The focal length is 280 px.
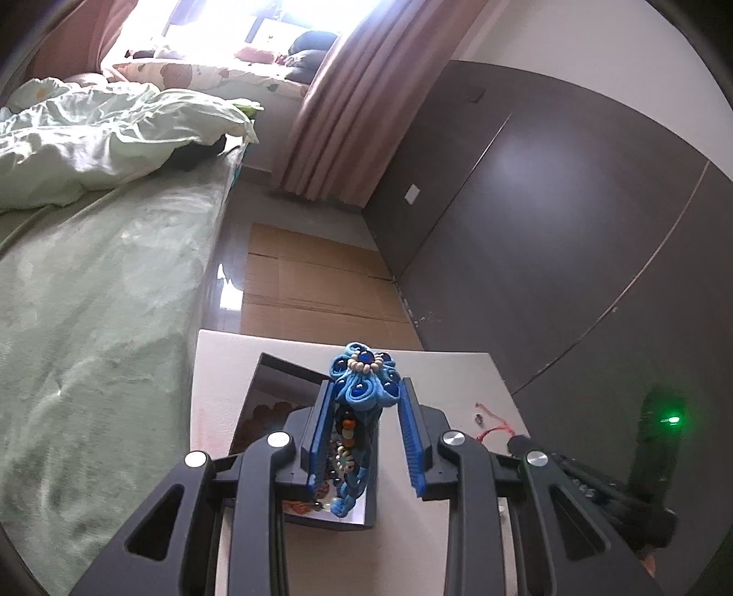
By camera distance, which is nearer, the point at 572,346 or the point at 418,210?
the point at 572,346

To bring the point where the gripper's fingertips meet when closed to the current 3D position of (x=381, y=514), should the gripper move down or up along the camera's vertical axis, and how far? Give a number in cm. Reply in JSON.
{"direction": "down", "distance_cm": 15.1}

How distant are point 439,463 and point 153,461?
22.5 centimetres

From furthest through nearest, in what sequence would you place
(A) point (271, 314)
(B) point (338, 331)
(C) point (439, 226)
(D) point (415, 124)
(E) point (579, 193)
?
(D) point (415, 124) → (C) point (439, 226) → (B) point (338, 331) → (A) point (271, 314) → (E) point (579, 193)

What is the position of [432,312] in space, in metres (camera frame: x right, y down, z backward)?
(0.268, -0.007, -1.129)

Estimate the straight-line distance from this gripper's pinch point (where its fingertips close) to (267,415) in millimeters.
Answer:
125

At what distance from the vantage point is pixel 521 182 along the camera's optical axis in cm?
78.1

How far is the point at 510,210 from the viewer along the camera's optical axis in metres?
0.827

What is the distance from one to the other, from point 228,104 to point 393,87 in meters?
1.036

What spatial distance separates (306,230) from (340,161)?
0.451 m

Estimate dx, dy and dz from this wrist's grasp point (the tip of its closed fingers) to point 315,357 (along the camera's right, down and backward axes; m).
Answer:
(-0.056, 0.014, -0.179)

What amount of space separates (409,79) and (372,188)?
0.726 meters

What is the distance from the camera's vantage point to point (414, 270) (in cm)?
126.0

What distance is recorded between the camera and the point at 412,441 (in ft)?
0.259

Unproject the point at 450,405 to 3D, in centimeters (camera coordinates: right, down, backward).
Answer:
(11.1, 12.1, -34.9)

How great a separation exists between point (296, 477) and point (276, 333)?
33.50 inches

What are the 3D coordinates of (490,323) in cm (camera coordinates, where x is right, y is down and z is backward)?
(41.2, 3.1, -87.3)

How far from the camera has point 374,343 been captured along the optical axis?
1043 millimetres

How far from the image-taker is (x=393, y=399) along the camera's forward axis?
10.8cm

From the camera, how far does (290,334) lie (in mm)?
893

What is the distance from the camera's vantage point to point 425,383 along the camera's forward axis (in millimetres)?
358

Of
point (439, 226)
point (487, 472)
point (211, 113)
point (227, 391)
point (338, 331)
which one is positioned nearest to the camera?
point (487, 472)

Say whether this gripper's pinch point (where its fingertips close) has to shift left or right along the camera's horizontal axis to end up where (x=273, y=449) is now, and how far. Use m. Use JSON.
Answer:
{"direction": "left", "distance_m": 0.026}

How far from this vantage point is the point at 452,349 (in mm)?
1005

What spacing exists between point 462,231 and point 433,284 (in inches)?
9.81

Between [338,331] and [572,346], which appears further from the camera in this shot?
[338,331]

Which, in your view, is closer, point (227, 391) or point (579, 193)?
point (227, 391)
